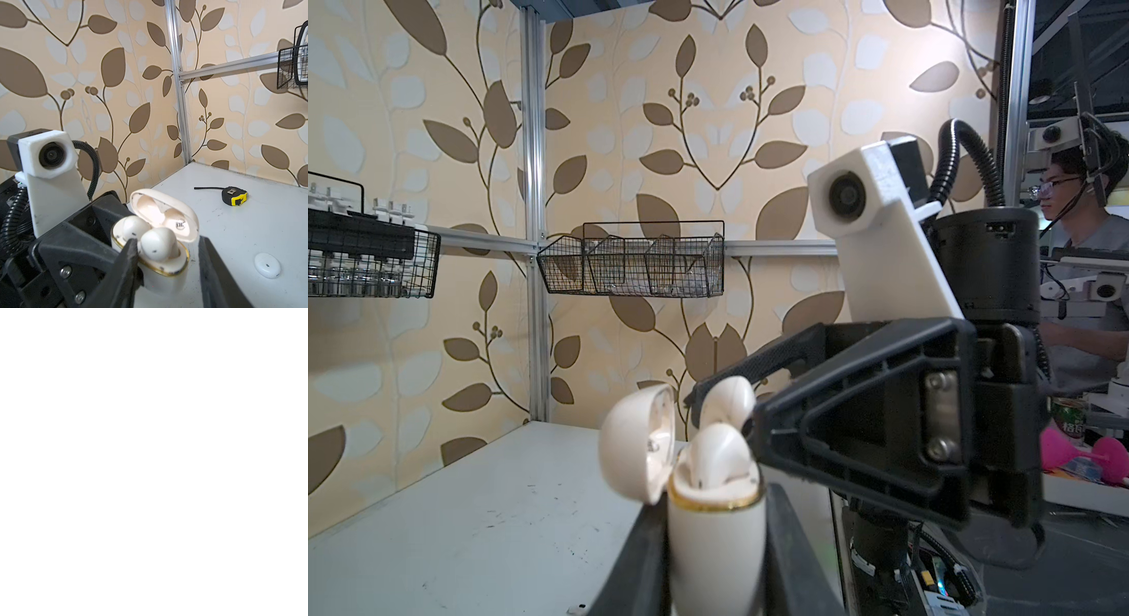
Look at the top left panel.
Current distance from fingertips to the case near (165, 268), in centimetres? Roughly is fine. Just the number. 1
